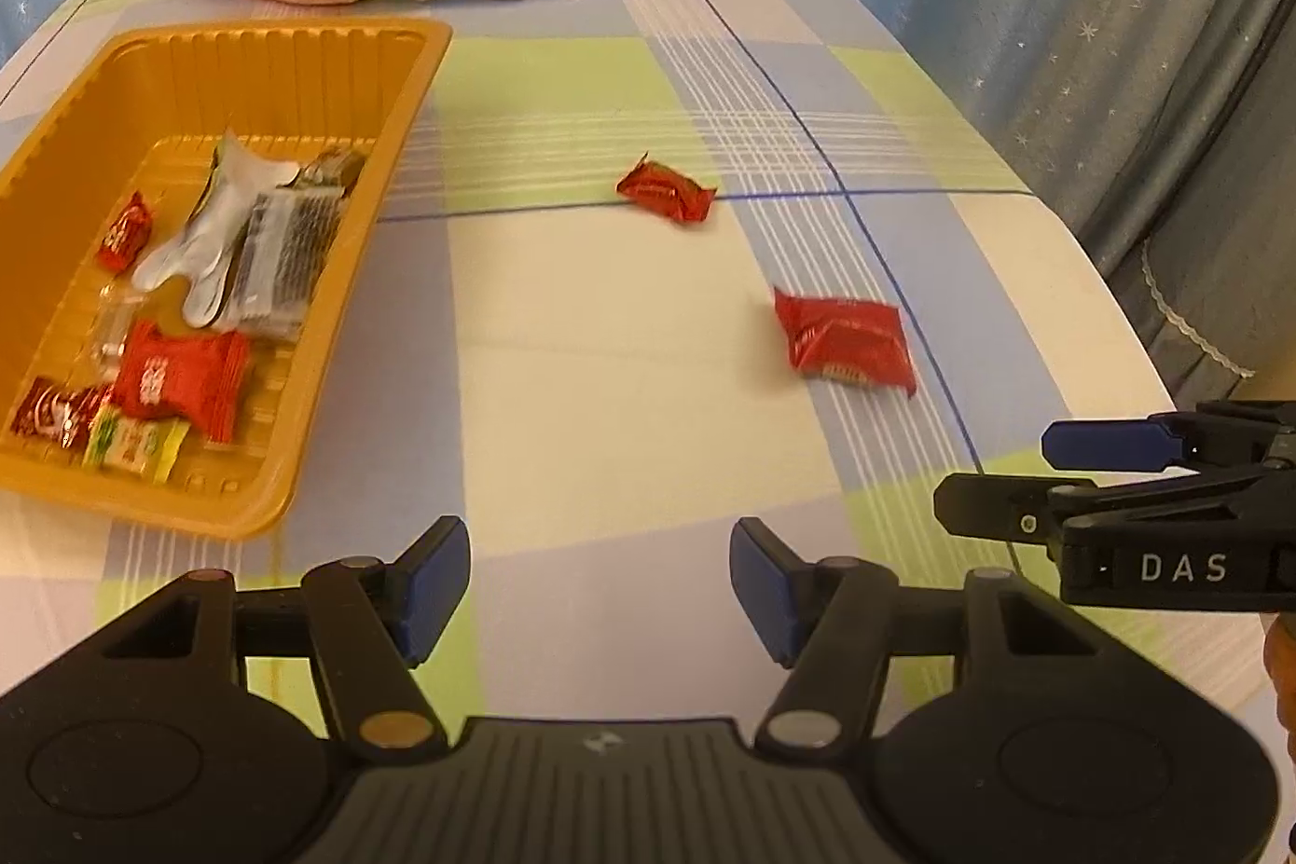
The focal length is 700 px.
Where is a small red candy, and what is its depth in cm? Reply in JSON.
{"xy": [849, 341], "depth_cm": 27.3}
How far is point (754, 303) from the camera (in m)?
0.315
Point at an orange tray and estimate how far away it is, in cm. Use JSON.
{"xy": [10, 304], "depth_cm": 23.7}
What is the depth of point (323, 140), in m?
0.347
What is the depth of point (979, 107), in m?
0.825
